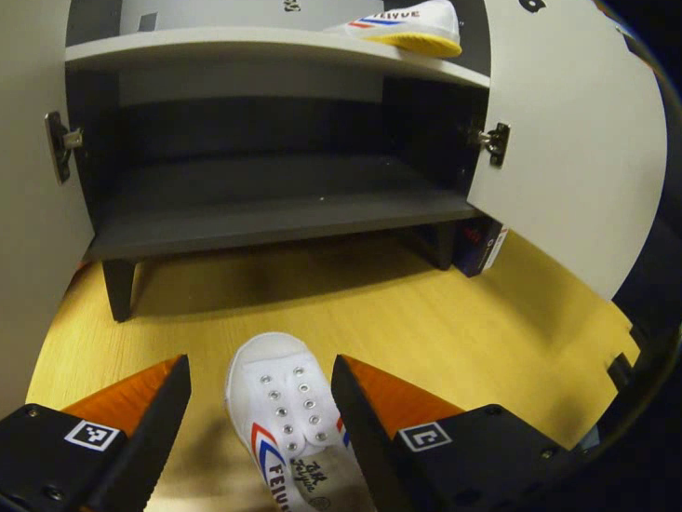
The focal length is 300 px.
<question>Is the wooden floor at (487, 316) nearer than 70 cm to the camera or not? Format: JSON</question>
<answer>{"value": true}</answer>
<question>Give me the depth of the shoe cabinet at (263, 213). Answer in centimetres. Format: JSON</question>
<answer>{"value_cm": 26.0}</answer>
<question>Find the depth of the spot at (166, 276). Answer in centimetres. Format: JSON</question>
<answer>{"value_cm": 31.7}</answer>
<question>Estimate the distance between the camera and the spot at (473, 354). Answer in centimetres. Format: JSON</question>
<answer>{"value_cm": 29.4}</answer>
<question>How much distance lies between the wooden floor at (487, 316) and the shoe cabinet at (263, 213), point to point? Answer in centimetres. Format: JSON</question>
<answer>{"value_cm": 30.9}</answer>
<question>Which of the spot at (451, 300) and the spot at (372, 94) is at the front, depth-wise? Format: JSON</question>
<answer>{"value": "spot at (451, 300)"}</answer>
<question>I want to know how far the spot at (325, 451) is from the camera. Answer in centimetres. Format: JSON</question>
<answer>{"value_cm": 16.9}</answer>
